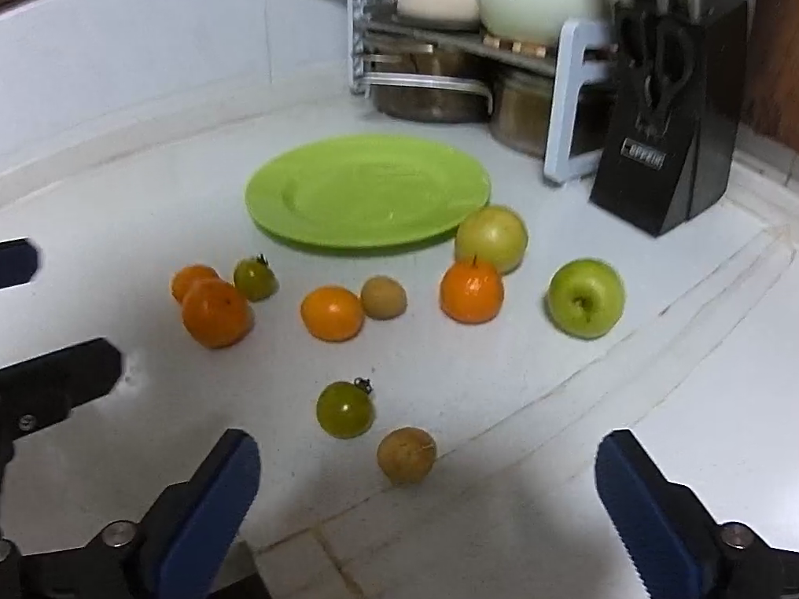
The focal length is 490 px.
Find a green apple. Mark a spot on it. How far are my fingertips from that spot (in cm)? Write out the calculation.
Where the fingertips would meet: at (432, 429), depth ~ 12.9 cm
Green apple: at (584, 297), depth ~ 28.2 cm
Ahead = object depth - fingertip depth = 28.2 - 12.9 = 15.3 cm
Right of the fingertips ~ 9.3 cm
Down from the fingertips ~ -3.6 cm
Straight-line distance = sqrt(ahead**2 + right**2 + down**2) = sqrt(15.3**2 + 9.3**2 + (-3.6)**2) = 18.3 cm
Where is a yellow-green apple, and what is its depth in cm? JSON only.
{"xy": [490, 238], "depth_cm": 32.5}
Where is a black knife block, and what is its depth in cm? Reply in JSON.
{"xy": [669, 126], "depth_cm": 35.7}
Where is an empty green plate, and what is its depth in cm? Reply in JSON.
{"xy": [368, 191], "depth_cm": 44.0}
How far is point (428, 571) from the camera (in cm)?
18.6
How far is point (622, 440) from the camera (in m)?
0.103
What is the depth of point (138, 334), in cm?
29.0
